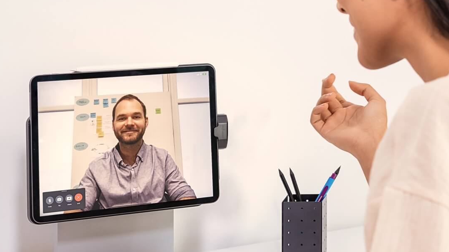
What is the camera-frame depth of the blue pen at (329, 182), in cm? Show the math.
Edges: (339, 167), (317, 202)
Real size parallel to the image plane ≈ 8.0 cm
Size in the image = √((339 − 317)² + (202 − 167)²) = 41 px
Focal length ≈ 750 px
Distance = focal length × real size ÷ size in the image = 750 × 8.0 ÷ 41 = 146.3 cm
